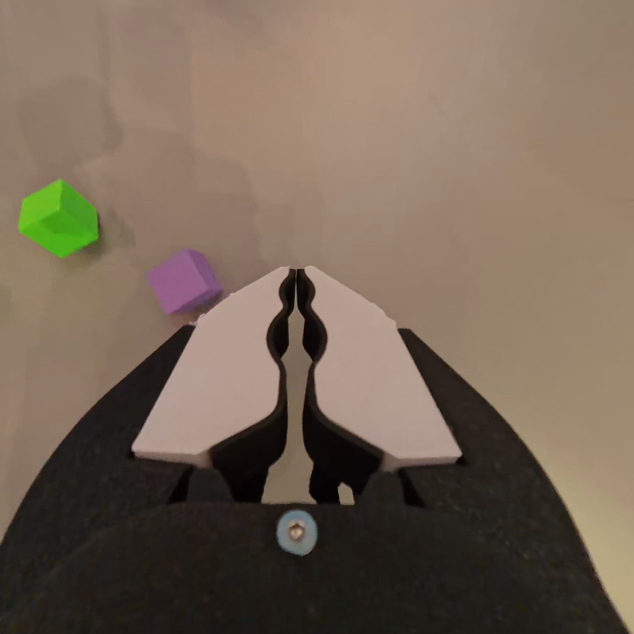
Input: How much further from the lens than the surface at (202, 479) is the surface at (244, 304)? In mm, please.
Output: 42
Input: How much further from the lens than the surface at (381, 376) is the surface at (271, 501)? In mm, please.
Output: 119
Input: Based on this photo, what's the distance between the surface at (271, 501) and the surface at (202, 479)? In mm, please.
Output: 161
